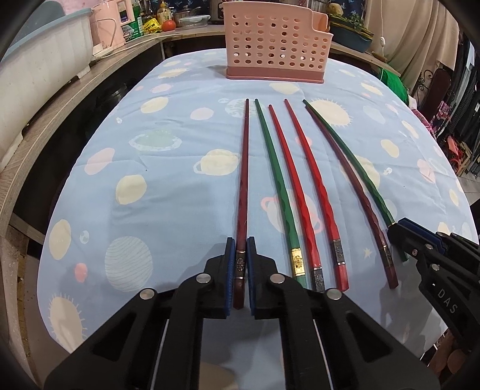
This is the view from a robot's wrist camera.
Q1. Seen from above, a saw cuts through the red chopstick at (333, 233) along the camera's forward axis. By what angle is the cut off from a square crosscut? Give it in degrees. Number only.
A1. 82

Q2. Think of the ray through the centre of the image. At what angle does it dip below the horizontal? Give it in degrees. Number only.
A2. 59

